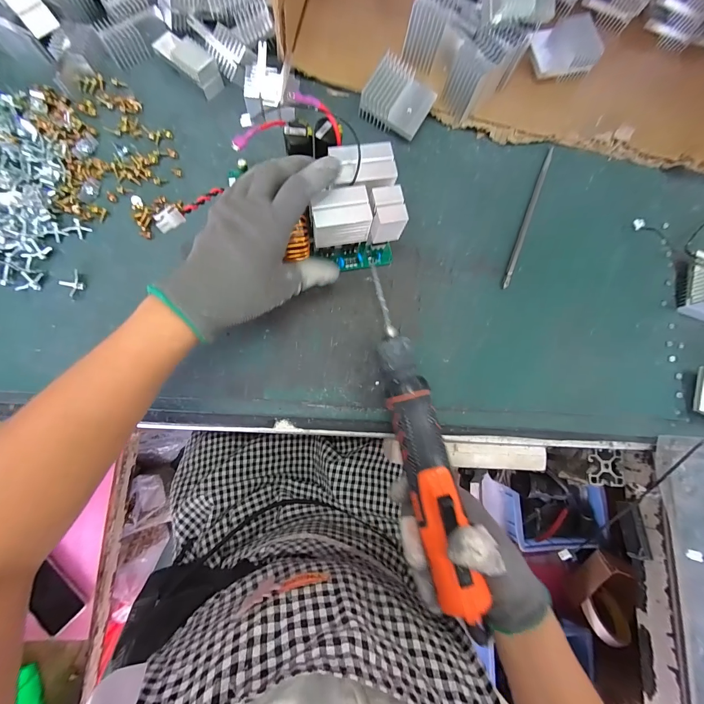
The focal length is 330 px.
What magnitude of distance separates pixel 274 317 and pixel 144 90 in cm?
28.3

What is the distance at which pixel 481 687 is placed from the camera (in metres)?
0.230

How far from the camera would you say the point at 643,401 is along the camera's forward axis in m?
0.336

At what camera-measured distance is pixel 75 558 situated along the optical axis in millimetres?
617

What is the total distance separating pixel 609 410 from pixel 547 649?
0.727ft

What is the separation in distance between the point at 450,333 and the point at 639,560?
0.313 meters

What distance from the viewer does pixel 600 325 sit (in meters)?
0.342

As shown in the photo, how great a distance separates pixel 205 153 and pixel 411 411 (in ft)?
1.089

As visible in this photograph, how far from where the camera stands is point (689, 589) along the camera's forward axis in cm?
30.7

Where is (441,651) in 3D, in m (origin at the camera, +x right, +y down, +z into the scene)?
(0.068, 0.226, 0.245)

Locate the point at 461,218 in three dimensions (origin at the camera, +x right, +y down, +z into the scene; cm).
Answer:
(11.8, -14.4, 34.9)

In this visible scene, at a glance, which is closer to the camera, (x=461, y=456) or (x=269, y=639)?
(x=269, y=639)

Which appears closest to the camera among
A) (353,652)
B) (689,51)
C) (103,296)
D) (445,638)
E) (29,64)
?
(353,652)

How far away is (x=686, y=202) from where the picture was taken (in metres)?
0.382

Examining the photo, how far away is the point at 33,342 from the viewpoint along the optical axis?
29.0 centimetres

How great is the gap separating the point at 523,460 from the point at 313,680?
0.929 ft

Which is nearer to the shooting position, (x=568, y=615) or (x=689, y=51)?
(x=689, y=51)

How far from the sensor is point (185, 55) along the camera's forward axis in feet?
1.045

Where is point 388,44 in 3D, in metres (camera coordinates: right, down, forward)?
(0.043, -0.362, 0.383)

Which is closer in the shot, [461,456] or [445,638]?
[445,638]

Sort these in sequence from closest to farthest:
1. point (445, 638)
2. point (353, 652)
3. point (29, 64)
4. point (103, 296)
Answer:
1. point (353, 652)
2. point (445, 638)
3. point (103, 296)
4. point (29, 64)

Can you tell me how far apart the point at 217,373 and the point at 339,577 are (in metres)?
0.208

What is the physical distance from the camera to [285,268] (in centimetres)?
25.6
